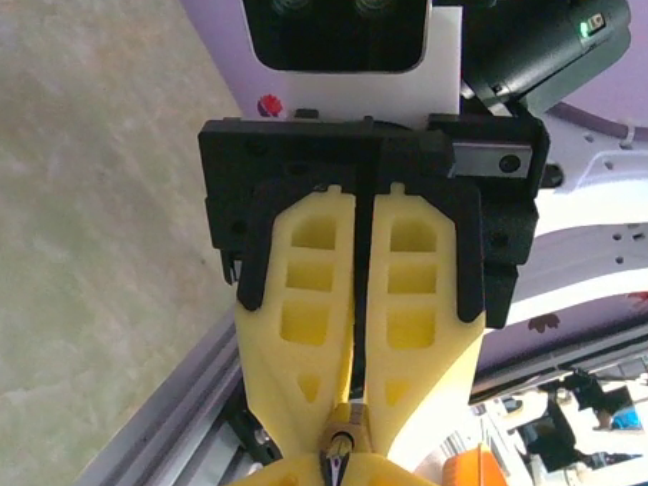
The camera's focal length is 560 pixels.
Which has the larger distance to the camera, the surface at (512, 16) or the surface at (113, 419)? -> The surface at (113, 419)
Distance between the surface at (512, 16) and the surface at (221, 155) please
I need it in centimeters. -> About 13.7 centimeters
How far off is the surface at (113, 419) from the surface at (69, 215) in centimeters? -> About 13.6 centimeters
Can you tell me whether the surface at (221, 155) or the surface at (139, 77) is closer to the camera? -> The surface at (221, 155)
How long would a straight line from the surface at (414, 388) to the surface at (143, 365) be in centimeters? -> About 29.7 centimeters
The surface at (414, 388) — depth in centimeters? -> About 11.2 centimeters
